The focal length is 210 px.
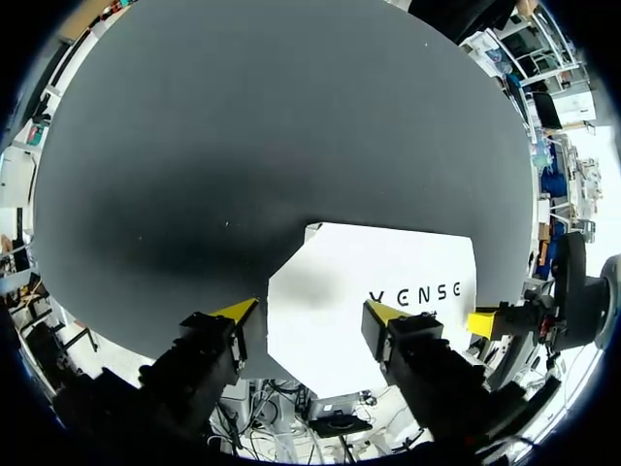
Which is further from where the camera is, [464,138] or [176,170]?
[464,138]

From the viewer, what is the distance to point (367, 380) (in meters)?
0.13

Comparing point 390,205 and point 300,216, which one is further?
point 390,205

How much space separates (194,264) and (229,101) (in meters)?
0.17

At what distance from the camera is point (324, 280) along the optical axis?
0.452 feet

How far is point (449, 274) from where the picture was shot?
17.1cm

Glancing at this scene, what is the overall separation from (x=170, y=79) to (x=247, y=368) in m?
0.35

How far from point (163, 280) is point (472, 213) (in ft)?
1.35

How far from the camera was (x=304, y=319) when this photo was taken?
0.419 ft

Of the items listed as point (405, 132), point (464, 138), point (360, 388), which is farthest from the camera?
point (464, 138)

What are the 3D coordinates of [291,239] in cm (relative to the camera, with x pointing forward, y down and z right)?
(18.9, 1.0, -1.9)

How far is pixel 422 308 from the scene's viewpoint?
15.4cm

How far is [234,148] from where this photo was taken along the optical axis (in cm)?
17.2

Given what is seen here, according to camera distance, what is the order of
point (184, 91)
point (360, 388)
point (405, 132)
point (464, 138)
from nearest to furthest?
point (360, 388) < point (184, 91) < point (405, 132) < point (464, 138)

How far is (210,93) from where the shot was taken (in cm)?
16.1

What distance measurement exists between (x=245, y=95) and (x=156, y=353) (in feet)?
1.03

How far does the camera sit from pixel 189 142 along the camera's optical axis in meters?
0.16

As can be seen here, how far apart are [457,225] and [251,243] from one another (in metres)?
0.27

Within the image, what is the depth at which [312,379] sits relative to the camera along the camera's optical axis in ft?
0.39

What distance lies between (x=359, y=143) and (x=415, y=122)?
9.7cm

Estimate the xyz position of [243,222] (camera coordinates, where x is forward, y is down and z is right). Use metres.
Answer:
(0.178, -0.005, -0.062)

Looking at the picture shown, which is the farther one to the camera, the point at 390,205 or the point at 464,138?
the point at 464,138

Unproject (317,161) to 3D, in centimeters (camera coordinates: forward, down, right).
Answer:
(19.0, -6.4, 0.5)
